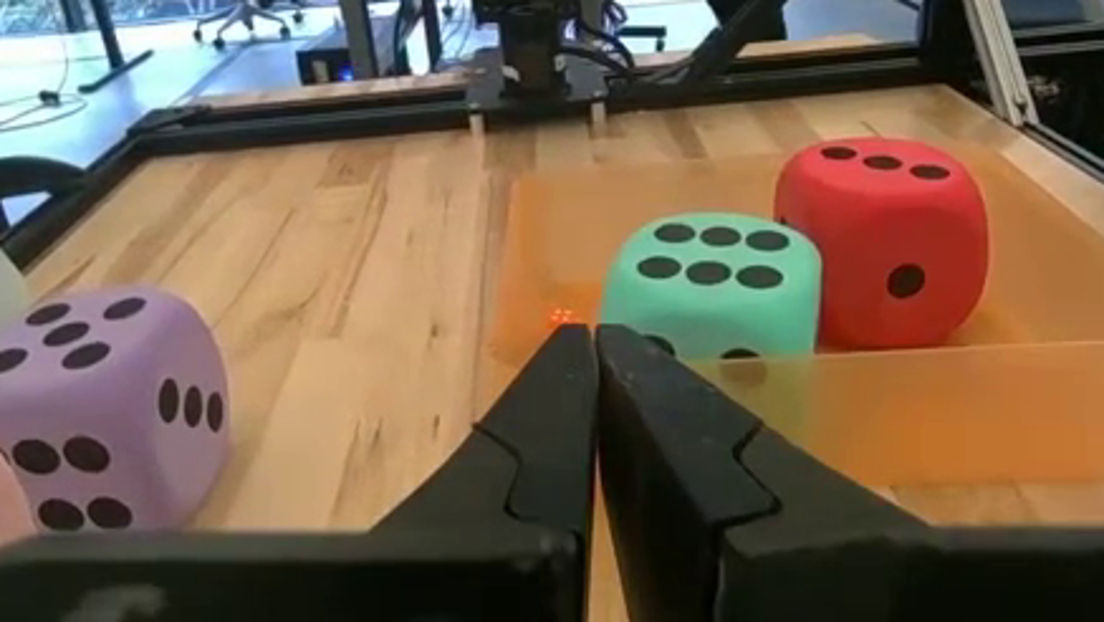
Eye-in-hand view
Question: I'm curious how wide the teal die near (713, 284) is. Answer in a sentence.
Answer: I'd estimate 3.1 inches.

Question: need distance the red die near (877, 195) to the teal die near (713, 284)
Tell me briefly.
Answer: Looks like 4.1 inches.

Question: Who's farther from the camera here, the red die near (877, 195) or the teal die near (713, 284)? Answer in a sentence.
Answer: The red die is more distant.

